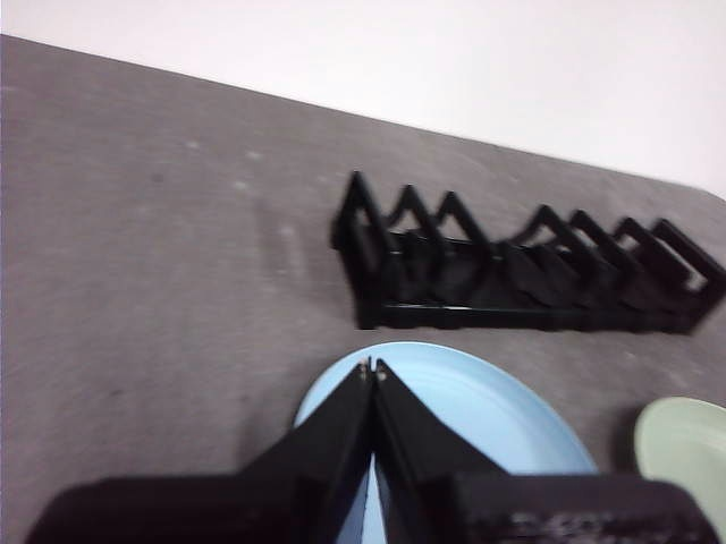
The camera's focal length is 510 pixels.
Is the camera more than 100 centimetres away from the spot at pixel <152, 113>? Reply YES or NO.
NO
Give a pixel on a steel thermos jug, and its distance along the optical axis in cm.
Steel thermos jug not found
quick q: the spot at pixel <413, 294> farther from cam than the spot at pixel <255, 473>? Reply YES or NO.
YES
How far into the scene is the rack at <528, 273>, counting from the camera?
52.3 centimetres
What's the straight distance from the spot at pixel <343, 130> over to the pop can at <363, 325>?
Pop can not visible
